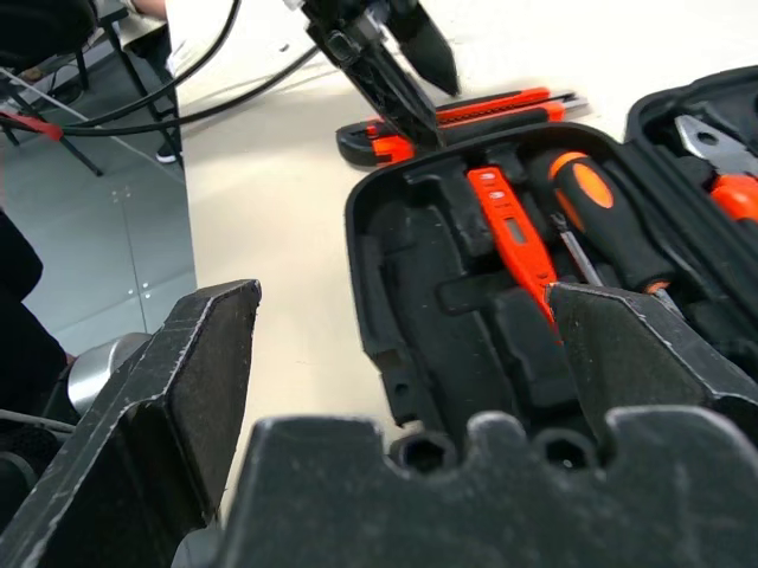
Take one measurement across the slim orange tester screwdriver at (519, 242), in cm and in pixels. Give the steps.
Real size ~ 2.0 cm
Edge pixels: (500, 253), (537, 233)
Size in the image = sqrt((537 - 500)**2 + (253 - 233)**2) = 42 px
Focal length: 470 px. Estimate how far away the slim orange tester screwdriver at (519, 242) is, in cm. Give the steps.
Depth = focal length * real size / size in the image = 470 * 2.0 / 42 = 22.4 cm
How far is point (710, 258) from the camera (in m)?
0.186
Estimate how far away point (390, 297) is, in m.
0.214
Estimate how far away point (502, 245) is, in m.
0.215
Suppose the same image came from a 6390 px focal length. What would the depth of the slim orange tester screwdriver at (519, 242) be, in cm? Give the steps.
Depth = focal length * real size / size in the image = 6390 * 2.0 / 42 = 304.3 cm
